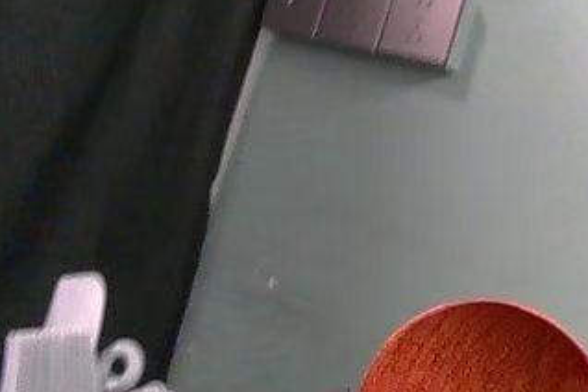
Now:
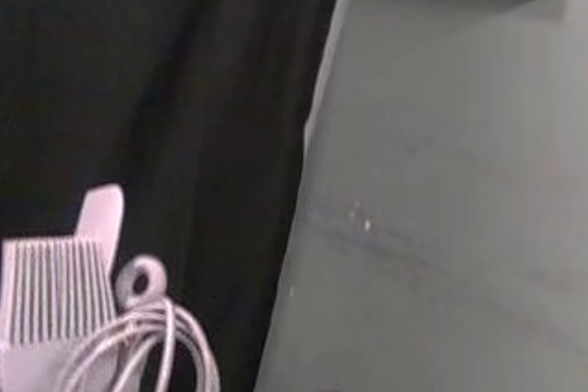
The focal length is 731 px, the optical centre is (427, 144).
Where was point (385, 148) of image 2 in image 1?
[292, 209]
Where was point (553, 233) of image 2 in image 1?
[451, 297]
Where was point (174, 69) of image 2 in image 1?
[84, 123]
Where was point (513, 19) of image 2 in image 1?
[420, 95]
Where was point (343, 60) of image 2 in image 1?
[253, 120]
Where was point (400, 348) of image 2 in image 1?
out of view
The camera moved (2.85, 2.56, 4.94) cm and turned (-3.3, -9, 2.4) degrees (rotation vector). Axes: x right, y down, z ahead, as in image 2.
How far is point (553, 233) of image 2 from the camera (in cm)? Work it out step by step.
Match in image 1: (451, 297)
Lens distortion: small
Corrected for the turn = (451, 297) rotated by (3.3, 9, -2.4) degrees = (572, 252)
Parallax in x = 572 - 553 = 19 px
Pixels from centre = 572 - 427 = 145 px
Depth = (focal length * move right - pixels from centre * move ahead) / parallax = (731 * 2.85 - 145 * 4.94) / 19 = (2083.35 - 716.3) / 19 = 1367.05 / 19 = 72.0 cm
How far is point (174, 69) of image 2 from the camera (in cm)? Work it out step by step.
Match in image 1: (84, 123)
Lens distortion: small
Corrected for the turn = (84, 123) rotated by (3.3, 9, -2.4) degrees = (213, 94)
Parallax in x = 213 - 174 = 39 px
Pixels from centre = 213 - 427 = -214 px
Depth = (focal length * move right - pixels from centre * move ahead) / parallax = (731 * 2.85 - (-214) * 4.94) / 39 = (2083.35 - (-1057.16)) / 39 = 3140.51 / 39 = 80.5 cm
